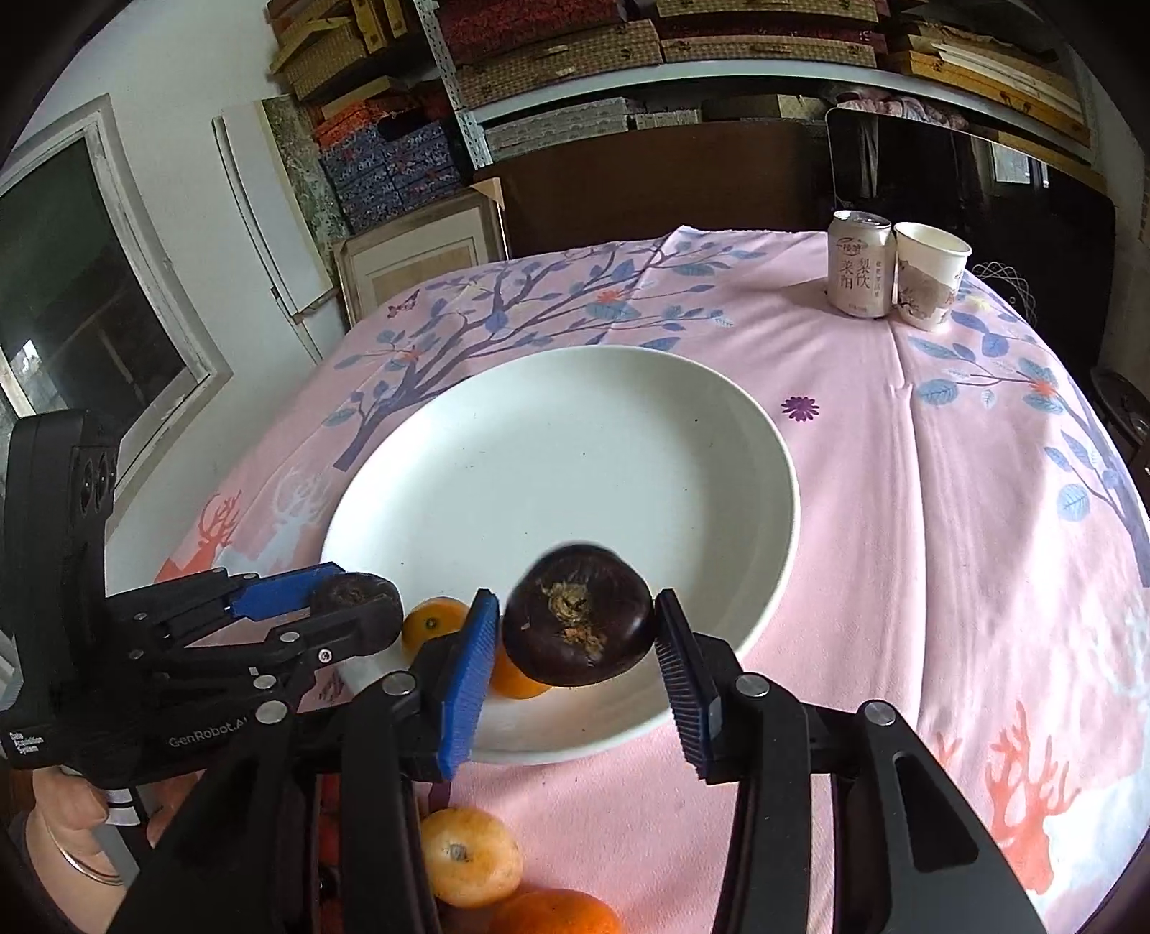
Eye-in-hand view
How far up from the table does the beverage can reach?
around 3.3 inches

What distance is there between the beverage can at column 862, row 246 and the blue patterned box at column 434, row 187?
around 52.4 inches

